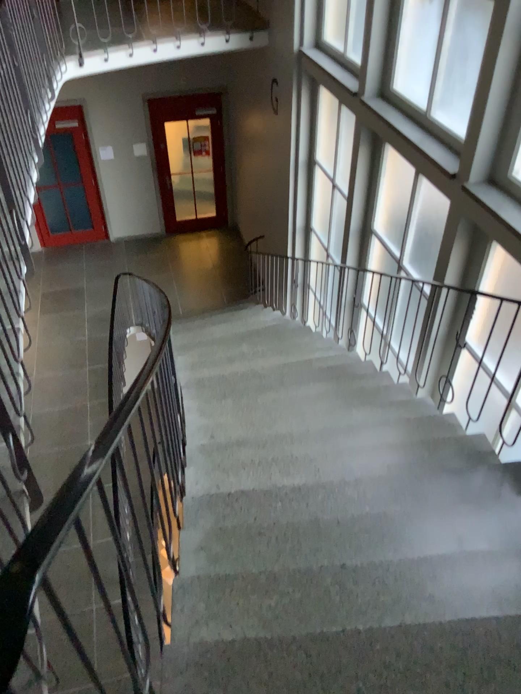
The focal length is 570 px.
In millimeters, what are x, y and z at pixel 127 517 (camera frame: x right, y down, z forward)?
(-320, 433, 1393)

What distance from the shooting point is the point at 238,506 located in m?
2.56

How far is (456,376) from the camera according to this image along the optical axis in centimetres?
374

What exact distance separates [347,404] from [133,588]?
8.69 feet

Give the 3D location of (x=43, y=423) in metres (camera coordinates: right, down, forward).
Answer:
(-0.71, 0.27, 1.89)

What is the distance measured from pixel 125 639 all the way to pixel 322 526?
1.27 meters

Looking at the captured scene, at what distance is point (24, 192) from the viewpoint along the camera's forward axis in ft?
9.58

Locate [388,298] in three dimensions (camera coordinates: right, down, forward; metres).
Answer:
(0.99, -0.32, 4.41)

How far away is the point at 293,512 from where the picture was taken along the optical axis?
2484mm

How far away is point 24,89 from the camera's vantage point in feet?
10.3

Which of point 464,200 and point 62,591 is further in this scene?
point 464,200

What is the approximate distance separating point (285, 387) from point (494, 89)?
2.35m

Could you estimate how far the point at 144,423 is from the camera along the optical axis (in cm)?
163

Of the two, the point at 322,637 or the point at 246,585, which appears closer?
the point at 322,637

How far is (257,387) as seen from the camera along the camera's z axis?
436cm

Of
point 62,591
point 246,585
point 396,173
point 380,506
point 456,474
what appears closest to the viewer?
point 62,591

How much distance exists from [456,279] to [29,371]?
271 cm

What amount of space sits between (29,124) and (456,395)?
3.01 metres

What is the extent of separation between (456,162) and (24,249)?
2646 mm

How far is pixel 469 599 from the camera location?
1842 millimetres

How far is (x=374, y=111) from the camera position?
4.51 metres

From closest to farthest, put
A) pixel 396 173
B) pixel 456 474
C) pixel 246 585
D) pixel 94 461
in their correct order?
pixel 94 461 < pixel 246 585 < pixel 456 474 < pixel 396 173
